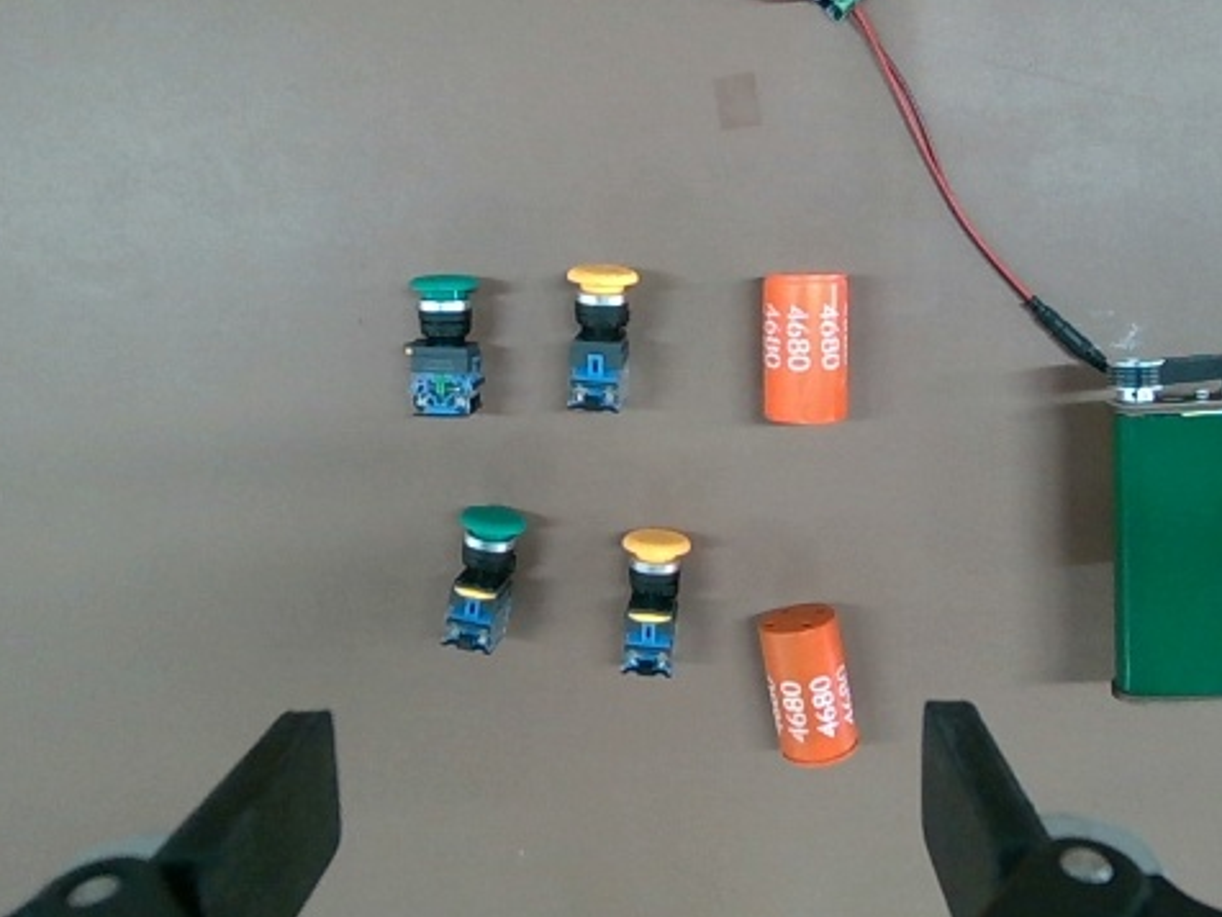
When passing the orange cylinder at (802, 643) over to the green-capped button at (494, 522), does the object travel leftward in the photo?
yes
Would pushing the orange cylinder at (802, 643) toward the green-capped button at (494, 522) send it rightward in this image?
no
